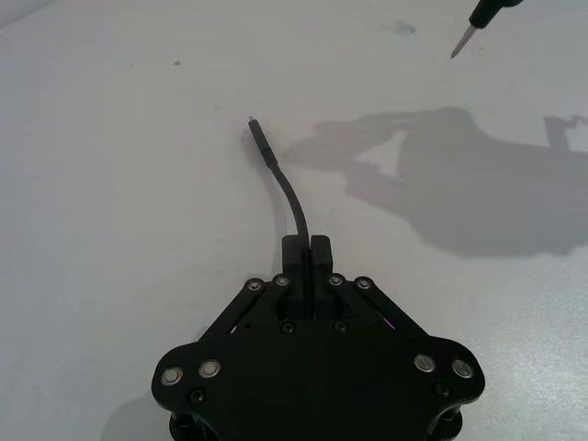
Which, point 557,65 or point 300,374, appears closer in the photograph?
point 300,374

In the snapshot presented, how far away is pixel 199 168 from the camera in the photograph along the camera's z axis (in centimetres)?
23.9

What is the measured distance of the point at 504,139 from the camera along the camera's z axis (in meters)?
0.241

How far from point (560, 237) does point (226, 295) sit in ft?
0.612

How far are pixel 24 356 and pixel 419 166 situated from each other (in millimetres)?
242

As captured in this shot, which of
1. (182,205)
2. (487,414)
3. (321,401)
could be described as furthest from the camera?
(182,205)

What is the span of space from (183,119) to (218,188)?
7.2cm

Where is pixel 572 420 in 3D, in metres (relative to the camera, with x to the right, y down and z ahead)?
(0.115, 0.085, 0.149)

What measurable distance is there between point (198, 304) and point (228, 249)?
0.034m

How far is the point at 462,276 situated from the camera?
187mm

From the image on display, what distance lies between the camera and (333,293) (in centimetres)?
14.1

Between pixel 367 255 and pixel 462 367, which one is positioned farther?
pixel 367 255

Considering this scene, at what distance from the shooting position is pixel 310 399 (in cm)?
9.0

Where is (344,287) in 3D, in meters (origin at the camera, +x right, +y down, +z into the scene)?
(0.019, 0.028, 0.142)

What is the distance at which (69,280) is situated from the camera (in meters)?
0.198

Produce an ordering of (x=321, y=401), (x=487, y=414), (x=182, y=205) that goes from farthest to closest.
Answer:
(x=182, y=205) → (x=487, y=414) → (x=321, y=401)

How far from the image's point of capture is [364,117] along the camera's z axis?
25.8 cm

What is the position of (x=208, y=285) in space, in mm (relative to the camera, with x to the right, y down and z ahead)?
(-47, 38, 194)

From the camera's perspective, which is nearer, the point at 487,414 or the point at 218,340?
the point at 218,340

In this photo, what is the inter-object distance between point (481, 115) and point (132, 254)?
0.249 metres

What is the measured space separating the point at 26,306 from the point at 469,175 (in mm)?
266

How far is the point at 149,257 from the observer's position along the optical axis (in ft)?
0.676

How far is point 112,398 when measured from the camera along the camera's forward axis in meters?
0.167
